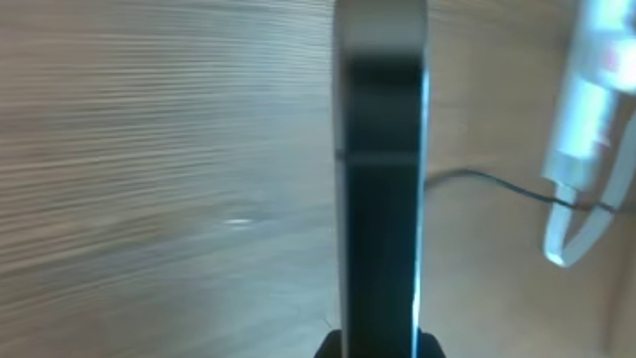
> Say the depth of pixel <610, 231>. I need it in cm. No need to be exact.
72 cm.
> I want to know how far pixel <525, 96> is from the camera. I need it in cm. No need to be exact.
46 cm.
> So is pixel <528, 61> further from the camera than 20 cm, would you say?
Yes.
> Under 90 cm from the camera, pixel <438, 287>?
Yes.
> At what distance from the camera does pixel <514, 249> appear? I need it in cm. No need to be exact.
53 cm.
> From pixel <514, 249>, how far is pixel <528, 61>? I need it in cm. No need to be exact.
18 cm.
